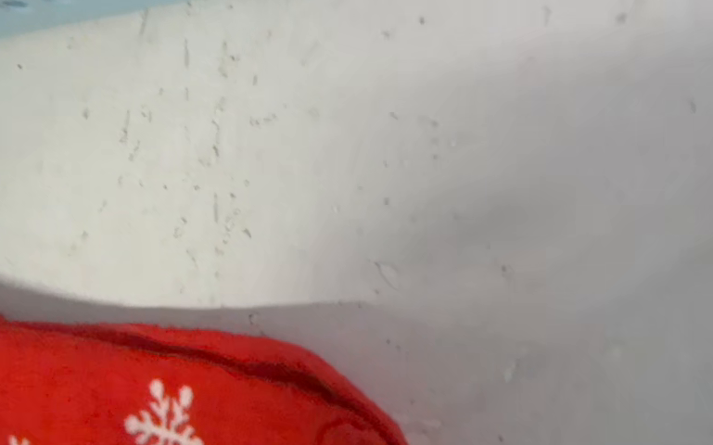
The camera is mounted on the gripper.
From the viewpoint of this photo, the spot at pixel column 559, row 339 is 139 millimetres away.
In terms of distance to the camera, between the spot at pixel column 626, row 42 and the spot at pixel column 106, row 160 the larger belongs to the spot at pixel column 106, row 160.
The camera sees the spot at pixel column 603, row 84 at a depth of 141 millimetres.
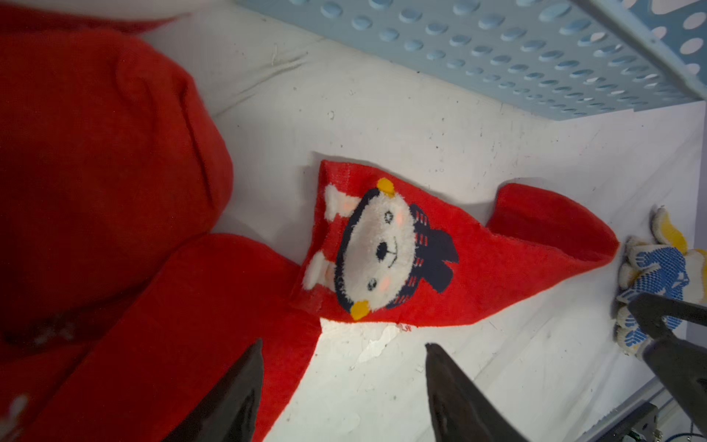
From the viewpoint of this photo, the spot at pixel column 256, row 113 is 116 millimetres away.
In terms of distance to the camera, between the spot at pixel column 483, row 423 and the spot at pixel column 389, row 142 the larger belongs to the spot at pixel column 389, row 142.
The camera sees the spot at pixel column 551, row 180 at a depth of 220 millimetres.
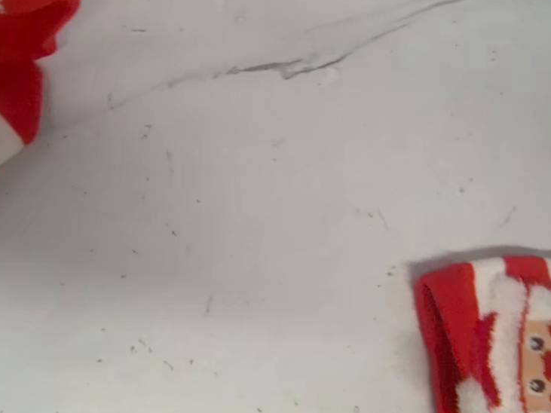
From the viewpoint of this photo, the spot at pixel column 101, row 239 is 189 millimetres away.
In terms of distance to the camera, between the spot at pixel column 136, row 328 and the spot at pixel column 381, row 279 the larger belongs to the spot at pixel column 381, row 279.
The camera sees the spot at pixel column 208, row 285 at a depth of 203 millimetres.
